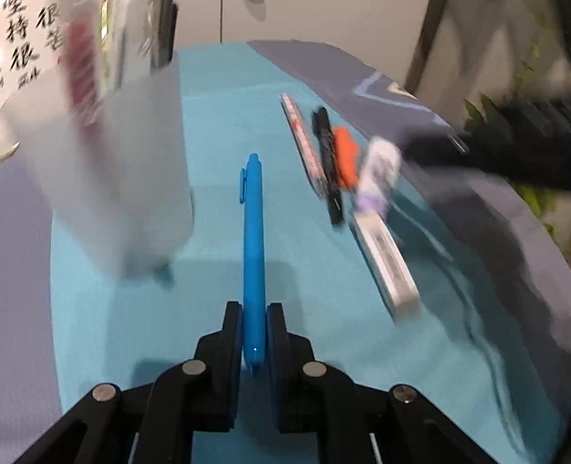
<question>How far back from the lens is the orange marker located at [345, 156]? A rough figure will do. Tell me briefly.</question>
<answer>That's 8 in.</answer>
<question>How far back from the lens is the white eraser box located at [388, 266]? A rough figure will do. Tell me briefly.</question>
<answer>That's 6 in.</answer>
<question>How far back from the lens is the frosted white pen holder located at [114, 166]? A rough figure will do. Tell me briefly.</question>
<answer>That's 3 in.</answer>
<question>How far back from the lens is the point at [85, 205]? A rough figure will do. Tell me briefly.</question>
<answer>That's 3 in.</answer>
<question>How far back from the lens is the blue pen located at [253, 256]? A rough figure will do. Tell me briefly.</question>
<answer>That's 5 in.</answer>
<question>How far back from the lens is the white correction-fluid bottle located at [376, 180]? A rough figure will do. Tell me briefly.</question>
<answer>That's 7 in.</answer>
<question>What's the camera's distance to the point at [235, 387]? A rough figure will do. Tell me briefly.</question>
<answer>Looks like 3 in.</answer>
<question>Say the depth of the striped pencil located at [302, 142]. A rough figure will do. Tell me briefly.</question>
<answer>That's 8 in.</answer>
